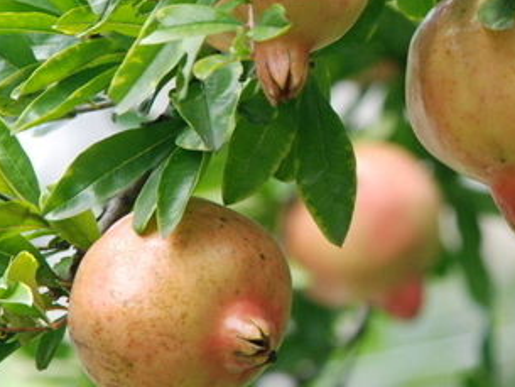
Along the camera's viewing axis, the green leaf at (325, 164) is 811 millimeters out.
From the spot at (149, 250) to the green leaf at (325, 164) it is 86 millimeters.
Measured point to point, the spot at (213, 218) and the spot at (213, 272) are 26 millimeters apart.
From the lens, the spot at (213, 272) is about 757 millimeters away.
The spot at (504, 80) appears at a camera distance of 760 millimeters.
